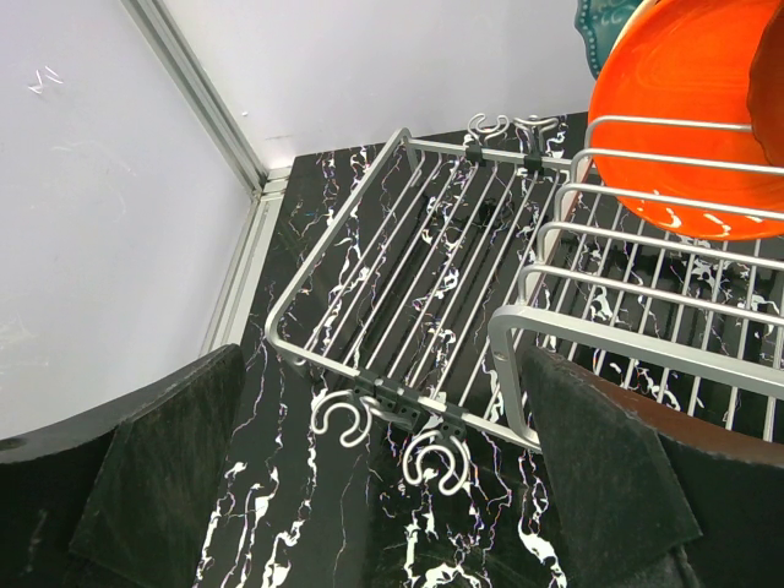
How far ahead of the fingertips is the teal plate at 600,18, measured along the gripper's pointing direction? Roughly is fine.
244 millimetres
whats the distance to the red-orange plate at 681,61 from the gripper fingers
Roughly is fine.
247 millimetres
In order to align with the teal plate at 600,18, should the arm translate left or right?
right
